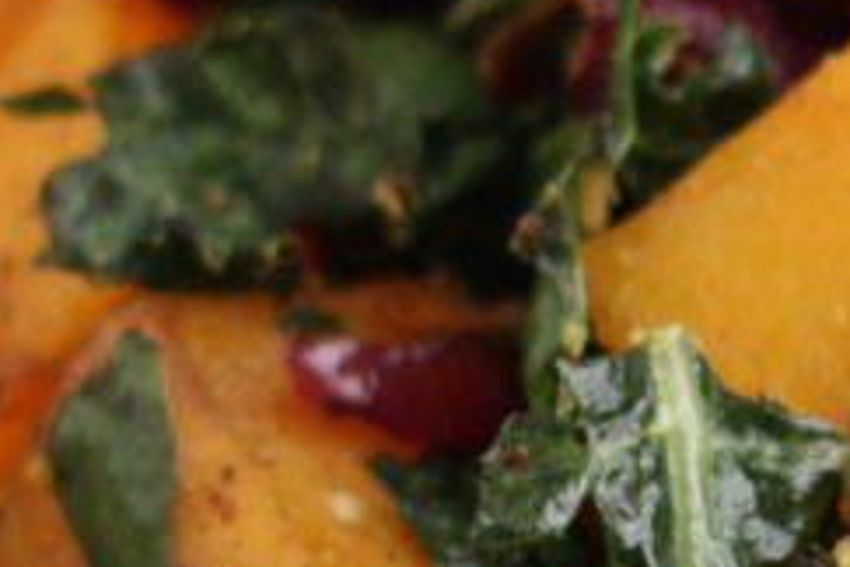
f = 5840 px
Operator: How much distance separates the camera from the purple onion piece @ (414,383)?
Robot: 28.2 cm.
